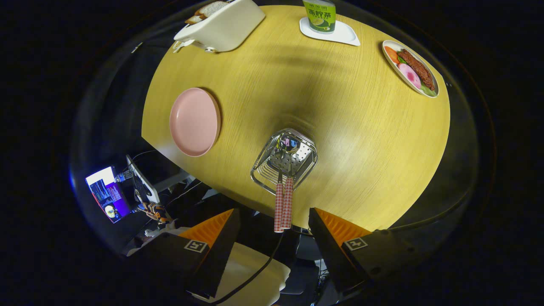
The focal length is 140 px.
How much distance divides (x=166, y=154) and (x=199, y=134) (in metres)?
0.246

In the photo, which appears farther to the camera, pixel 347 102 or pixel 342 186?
pixel 342 186

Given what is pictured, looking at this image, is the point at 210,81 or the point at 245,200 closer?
the point at 210,81

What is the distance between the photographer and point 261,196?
36.4 centimetres

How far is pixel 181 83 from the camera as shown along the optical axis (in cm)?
31.5

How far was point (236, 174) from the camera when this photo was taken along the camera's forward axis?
14.31 inches

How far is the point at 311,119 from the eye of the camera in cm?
26.3

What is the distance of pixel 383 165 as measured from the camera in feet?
0.807

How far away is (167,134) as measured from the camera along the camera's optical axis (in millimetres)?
400

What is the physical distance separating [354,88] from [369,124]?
0.091 metres

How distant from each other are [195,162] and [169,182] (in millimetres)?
1037

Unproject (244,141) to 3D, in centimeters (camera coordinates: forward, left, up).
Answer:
(32.4, 7.3, 4.7)

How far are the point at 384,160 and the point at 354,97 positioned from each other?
17.0cm

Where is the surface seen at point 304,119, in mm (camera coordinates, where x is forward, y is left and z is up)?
(267, -60, 91)

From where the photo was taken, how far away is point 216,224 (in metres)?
0.104

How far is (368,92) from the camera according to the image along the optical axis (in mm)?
210

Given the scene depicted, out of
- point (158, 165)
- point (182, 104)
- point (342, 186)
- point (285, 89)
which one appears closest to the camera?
point (285, 89)

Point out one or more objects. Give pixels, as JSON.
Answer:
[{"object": "spoon bowl", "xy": [289, 144]}, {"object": "white toaster", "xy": [223, 25]}, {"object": "green drink carton", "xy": [319, 16]}, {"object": "chair", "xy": [251, 272]}, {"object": "lit screen", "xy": [106, 193]}, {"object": "white tray", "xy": [340, 35]}]
